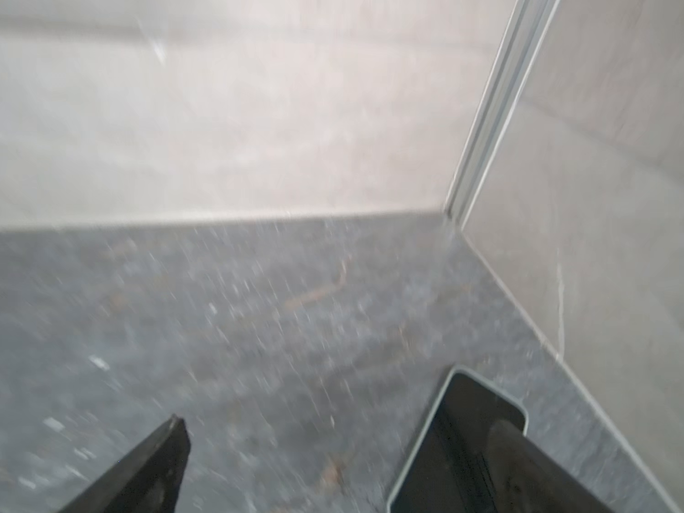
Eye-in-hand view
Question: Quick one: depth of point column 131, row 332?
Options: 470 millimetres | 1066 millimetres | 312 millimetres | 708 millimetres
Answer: 312 millimetres

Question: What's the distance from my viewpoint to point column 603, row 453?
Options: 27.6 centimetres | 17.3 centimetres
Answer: 27.6 centimetres

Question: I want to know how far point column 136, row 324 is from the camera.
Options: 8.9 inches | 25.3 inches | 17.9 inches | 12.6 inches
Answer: 12.6 inches

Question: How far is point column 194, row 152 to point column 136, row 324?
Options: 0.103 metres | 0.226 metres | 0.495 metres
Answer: 0.226 metres

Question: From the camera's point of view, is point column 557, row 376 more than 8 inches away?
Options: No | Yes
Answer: Yes

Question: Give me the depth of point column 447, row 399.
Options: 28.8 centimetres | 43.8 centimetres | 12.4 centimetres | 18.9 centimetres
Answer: 28.8 centimetres

